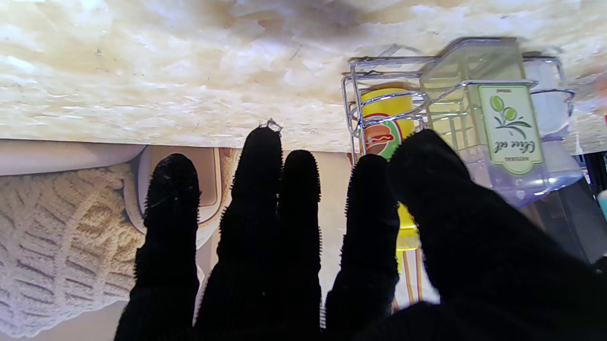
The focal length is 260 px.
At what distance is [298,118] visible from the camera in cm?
29.4

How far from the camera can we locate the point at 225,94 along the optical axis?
0.727 ft

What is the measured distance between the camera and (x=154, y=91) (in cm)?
21.0

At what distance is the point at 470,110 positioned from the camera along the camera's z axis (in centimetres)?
15.6

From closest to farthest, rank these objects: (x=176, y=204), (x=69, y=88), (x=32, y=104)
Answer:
(x=176, y=204), (x=69, y=88), (x=32, y=104)

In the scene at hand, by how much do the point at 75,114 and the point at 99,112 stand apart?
0.080 feet

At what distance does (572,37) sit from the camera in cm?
16.8

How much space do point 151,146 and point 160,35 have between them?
0.253 metres

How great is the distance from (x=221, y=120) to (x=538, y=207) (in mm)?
964

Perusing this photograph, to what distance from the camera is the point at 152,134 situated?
31.7 cm

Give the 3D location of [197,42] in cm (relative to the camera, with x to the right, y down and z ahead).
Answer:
(-5.6, -7.5, 15.3)

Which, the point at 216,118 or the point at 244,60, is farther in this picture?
the point at 216,118

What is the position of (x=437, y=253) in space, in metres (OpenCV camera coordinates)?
(0.034, 0.020, 0.061)

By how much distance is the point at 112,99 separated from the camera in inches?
8.59

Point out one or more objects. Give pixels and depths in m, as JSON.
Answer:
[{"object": "olive oil bottle", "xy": [498, 123], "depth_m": 0.152}]

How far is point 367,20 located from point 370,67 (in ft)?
0.161

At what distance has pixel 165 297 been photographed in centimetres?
8.8

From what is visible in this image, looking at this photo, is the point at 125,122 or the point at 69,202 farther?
the point at 69,202
